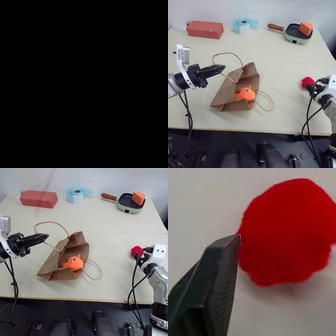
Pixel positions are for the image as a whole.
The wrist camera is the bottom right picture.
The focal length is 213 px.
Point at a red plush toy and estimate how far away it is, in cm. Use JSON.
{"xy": [290, 229], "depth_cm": 10.5}
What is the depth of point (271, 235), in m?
0.106
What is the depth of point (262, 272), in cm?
10.8
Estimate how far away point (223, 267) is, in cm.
7.0
